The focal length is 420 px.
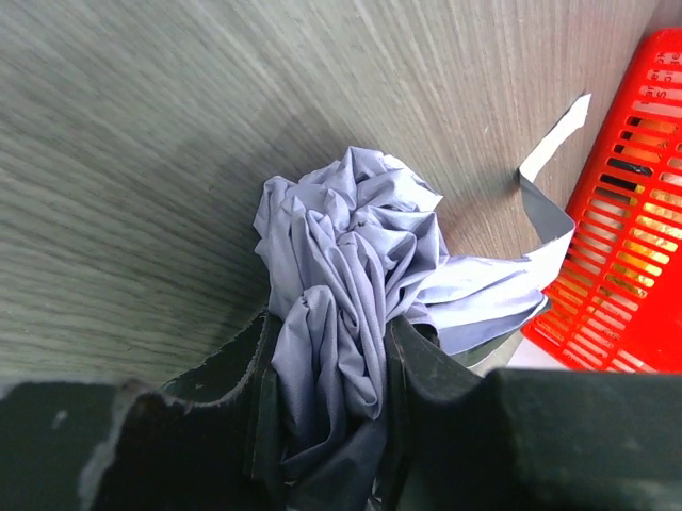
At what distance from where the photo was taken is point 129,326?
0.113 metres

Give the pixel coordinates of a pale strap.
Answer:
(544, 201)

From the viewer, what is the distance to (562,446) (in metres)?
0.031

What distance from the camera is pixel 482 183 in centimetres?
25.6

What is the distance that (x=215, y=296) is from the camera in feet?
0.434

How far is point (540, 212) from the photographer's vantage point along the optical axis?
30.5cm

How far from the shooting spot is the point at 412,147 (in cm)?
18.0

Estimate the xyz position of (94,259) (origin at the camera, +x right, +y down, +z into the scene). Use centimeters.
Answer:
(-5.8, 0.0, 9.8)

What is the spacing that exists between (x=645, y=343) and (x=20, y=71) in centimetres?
56.2

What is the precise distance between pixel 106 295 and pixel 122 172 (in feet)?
0.105

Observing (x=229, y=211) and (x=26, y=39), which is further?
(x=229, y=211)

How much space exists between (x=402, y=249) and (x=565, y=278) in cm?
44.9

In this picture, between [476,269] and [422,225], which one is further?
[476,269]

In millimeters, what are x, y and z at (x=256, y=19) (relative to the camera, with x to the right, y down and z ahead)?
(-21, -58, 101)

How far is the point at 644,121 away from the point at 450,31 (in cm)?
35.1

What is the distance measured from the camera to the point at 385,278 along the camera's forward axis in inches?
4.91

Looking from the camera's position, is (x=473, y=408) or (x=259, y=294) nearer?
(x=473, y=408)

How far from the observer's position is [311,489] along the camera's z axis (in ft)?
0.303
